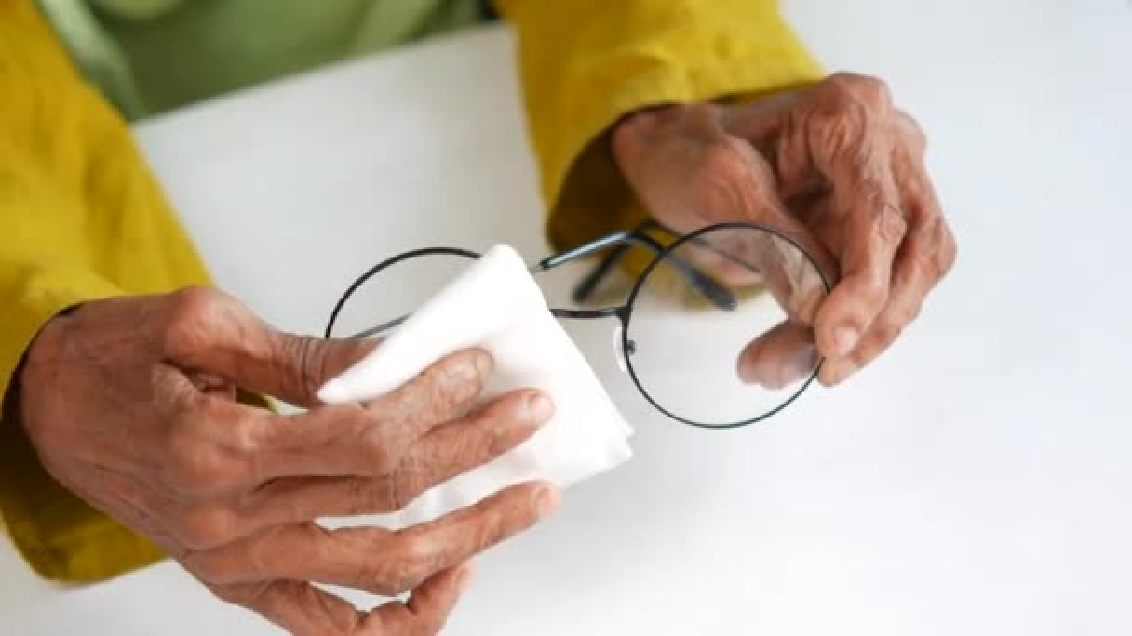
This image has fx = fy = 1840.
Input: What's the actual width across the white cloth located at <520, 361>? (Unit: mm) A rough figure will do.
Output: 62 millimeters
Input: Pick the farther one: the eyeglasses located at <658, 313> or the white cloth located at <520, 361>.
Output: The eyeglasses
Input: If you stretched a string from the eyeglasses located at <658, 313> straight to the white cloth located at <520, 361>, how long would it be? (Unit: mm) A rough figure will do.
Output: 93 millimeters
